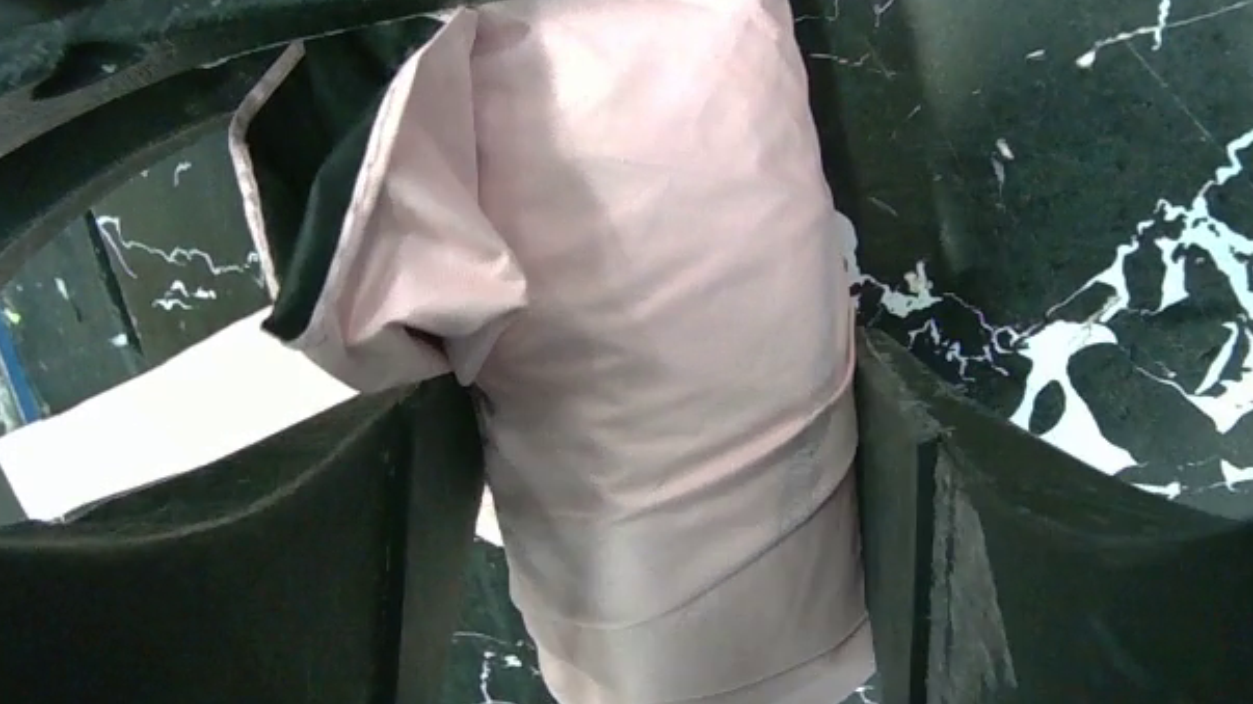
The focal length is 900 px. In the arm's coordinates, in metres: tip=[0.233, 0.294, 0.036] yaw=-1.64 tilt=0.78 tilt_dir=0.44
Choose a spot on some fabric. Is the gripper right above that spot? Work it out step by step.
Fabric: at (589, 260)
Going straight down, the gripper lands at: (668, 346)
Offset right in the image ≈ 0.007 m (as if seen from straight overhead; perspective puts the point's pixel left of the landing spot)
Offset up in the image ≈ 0.024 m
Image right, in the arm's axes = (cos(yaw), sin(yaw)) = (cos(-1.64), sin(-1.64)) = (-0.069, -0.998)
Image up, in the arm's axes = (-sin(yaw), cos(yaw)) = (0.998, -0.069)
Move = offset right × image right + offset up × image up = 0.007 × (-0.069, -0.998) + 0.024 × (0.998, -0.069) = (0.023, -0.009) m
Goal = tip + move = (0.233, 0.294) + (0.023, -0.009) = (0.256, 0.285) m
Distance to move = √(0.023² + (-0.009)²) = 0.025 m
Lined up (within 0.02 m)? 0.025 ≥ 0.02, so no
